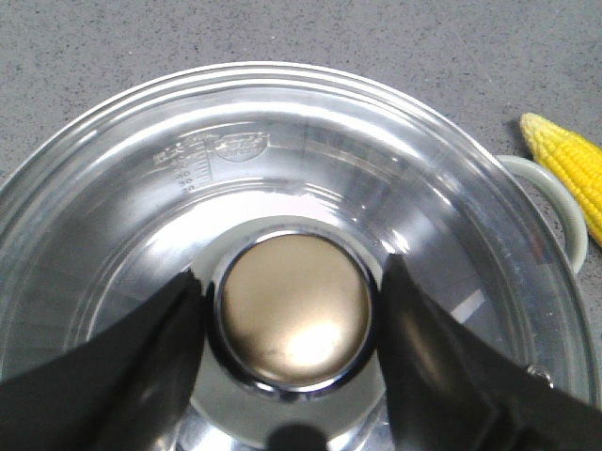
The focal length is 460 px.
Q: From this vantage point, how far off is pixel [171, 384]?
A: 9.1cm
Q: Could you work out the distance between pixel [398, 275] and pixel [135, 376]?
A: 6.1cm
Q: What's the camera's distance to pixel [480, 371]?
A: 7.6cm
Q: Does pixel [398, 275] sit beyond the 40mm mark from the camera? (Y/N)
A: Y
